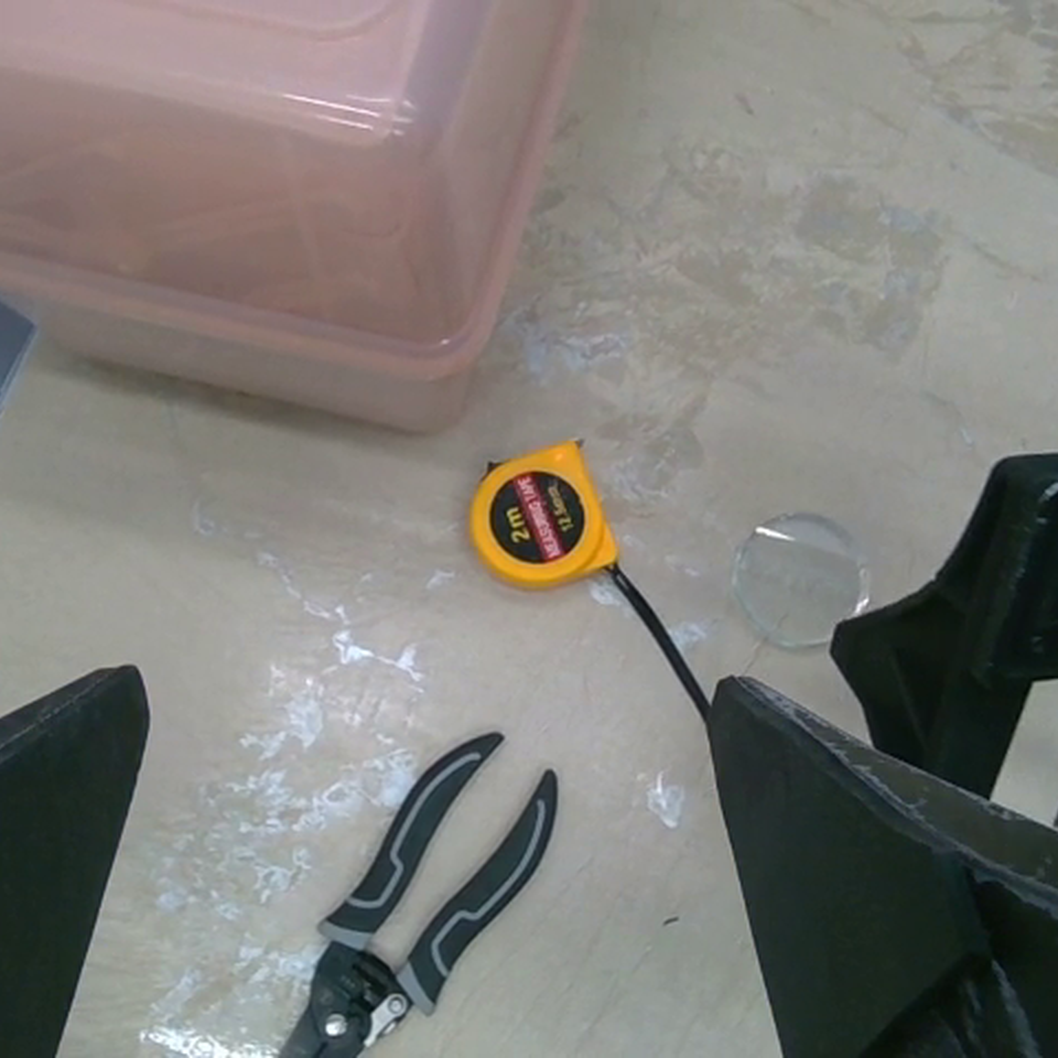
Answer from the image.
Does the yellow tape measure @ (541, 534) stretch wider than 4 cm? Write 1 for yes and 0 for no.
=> 1
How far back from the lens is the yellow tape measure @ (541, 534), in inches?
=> 15.8 in.
